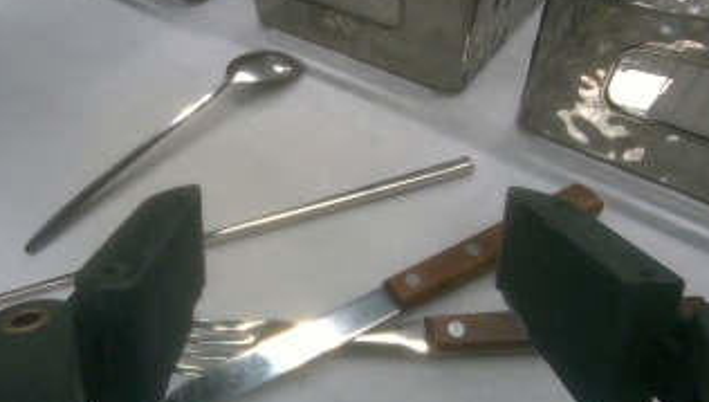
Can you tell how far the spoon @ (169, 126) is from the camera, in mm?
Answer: 260 mm.
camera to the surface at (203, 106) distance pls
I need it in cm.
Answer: 27.0 cm.
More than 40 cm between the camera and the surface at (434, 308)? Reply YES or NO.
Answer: NO.
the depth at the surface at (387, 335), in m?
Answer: 0.182 m.
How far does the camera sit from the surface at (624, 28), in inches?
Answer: 7.3 in.
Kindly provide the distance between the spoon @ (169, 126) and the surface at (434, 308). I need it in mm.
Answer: 170 mm.
